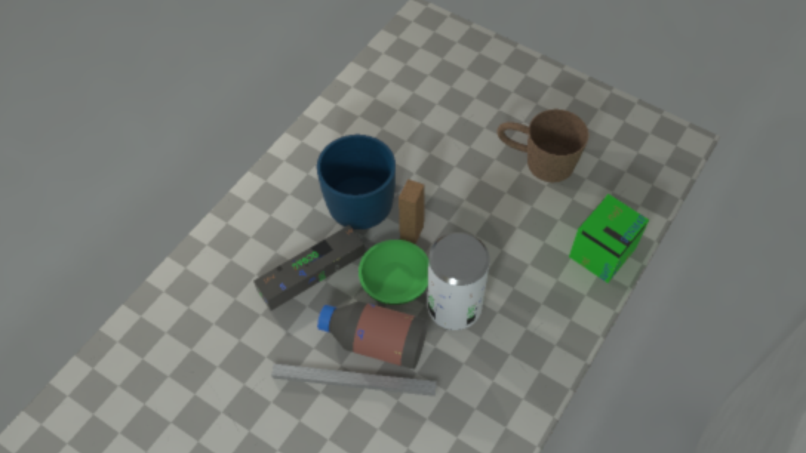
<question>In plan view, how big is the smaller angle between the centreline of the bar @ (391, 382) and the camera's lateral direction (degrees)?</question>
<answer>7 degrees</answer>
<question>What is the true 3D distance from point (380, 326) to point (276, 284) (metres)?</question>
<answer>0.147m</answer>
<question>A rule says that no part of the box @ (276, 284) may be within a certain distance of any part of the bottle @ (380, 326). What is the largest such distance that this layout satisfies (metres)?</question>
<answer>0.047m</answer>
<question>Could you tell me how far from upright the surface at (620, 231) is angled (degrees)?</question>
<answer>90 degrees</answer>
